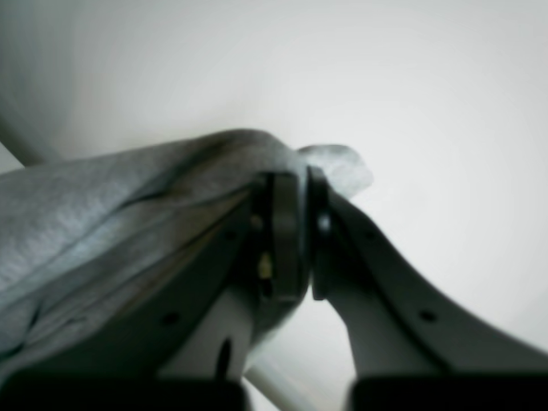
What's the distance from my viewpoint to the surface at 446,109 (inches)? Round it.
18

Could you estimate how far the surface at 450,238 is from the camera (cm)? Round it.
51

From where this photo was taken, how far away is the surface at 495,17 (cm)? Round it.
40

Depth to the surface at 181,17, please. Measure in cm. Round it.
52

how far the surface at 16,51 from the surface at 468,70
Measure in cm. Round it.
80

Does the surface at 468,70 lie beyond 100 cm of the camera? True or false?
false

